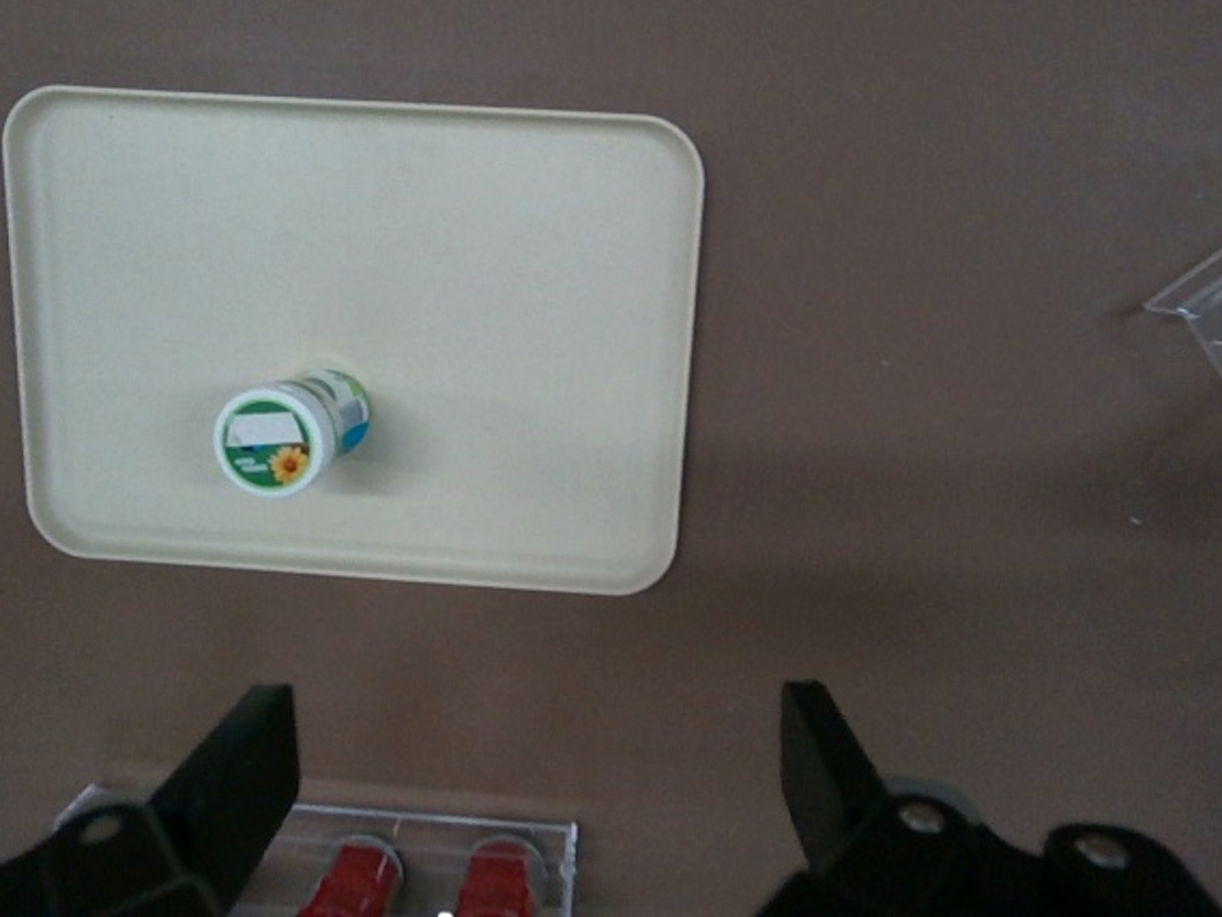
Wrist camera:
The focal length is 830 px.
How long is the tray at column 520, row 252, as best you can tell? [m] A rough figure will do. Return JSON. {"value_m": 0.39}
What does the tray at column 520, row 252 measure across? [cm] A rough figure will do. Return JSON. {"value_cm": 27}
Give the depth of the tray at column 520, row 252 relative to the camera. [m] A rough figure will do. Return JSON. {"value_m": 0.46}
